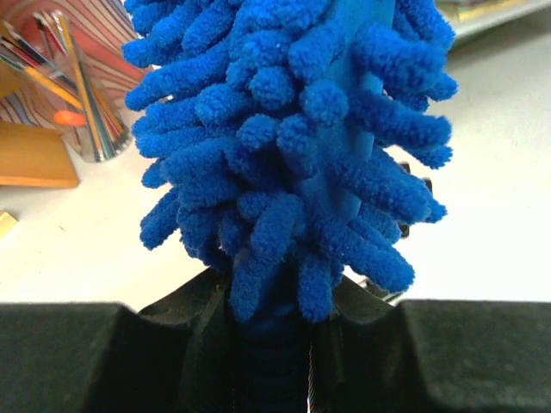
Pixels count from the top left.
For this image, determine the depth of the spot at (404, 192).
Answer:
The depth of the spot at (404, 192) is 6.7 centimeters.
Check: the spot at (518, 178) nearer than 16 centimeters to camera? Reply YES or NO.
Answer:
NO
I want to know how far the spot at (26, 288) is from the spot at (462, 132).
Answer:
The spot at (26, 288) and the spot at (462, 132) sit about 54.9 centimeters from each other.
